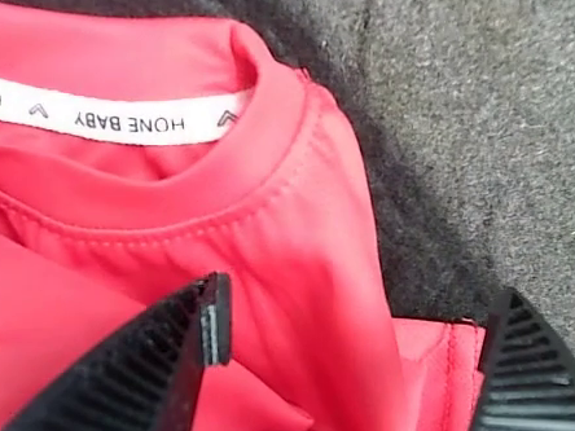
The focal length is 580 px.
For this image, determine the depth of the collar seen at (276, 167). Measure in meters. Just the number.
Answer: 0.130
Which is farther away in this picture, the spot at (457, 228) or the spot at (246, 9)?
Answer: spot at (457, 228)
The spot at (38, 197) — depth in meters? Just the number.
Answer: 0.140
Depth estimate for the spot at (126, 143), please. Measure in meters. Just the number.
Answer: 0.140
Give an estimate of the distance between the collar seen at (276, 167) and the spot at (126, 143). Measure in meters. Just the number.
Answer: 0.038
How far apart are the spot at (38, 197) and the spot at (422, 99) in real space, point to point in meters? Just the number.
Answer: 0.098
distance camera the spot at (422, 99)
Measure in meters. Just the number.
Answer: 0.148
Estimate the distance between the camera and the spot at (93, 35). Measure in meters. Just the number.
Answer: 0.134
